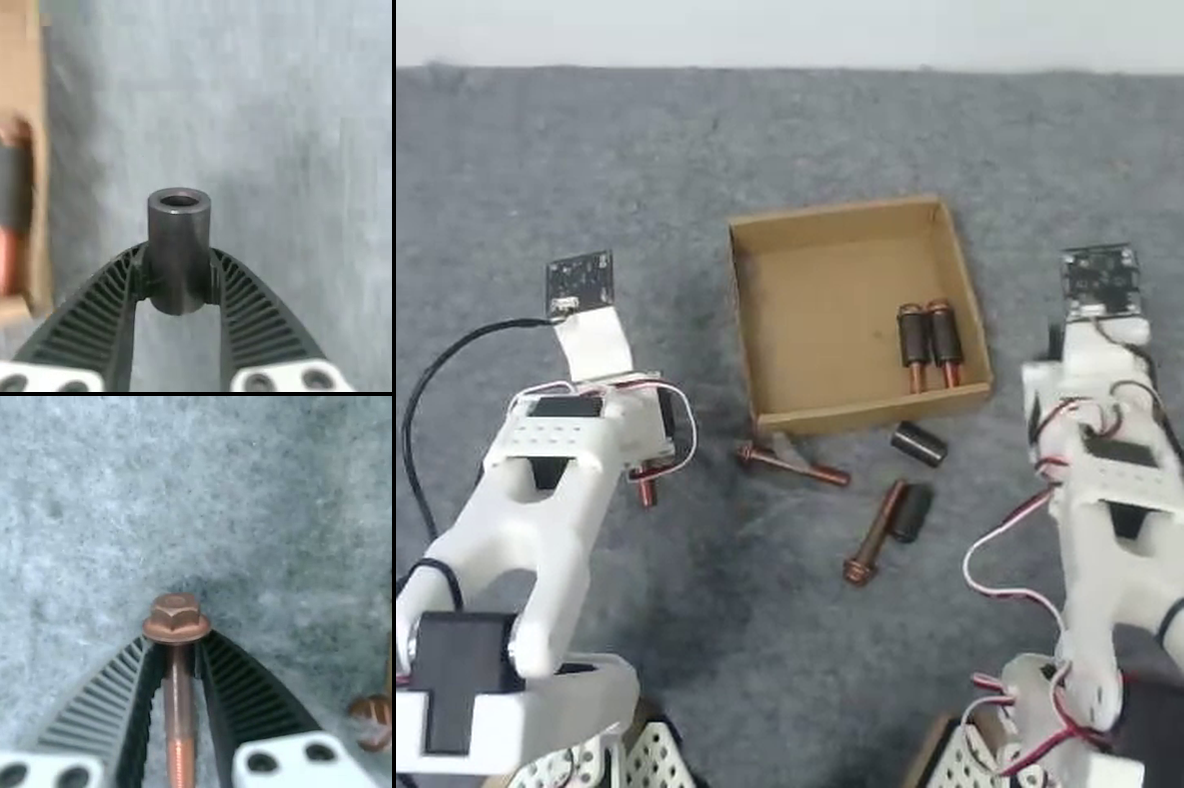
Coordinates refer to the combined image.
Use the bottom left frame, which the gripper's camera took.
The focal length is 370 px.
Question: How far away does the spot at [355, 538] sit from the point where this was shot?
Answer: 13.0 cm

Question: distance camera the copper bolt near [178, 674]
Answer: 11.6 cm

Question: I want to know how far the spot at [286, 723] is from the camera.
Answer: 8.1 cm

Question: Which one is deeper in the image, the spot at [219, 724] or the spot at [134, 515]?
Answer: the spot at [134, 515]

